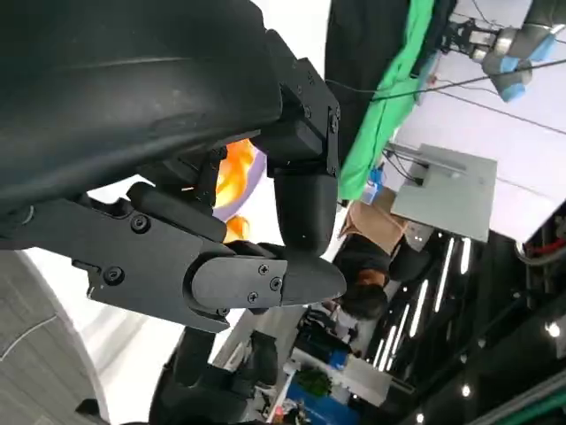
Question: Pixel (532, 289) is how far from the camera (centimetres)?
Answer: 367.7 cm.

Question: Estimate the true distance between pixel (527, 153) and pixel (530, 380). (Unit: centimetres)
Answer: 259.3 cm.

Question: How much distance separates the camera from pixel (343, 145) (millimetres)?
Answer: 926 mm.

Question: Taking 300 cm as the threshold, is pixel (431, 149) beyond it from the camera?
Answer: No.

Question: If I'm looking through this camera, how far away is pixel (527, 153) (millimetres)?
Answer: 1951 mm.

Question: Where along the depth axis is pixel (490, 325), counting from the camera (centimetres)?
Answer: 398.3 cm.

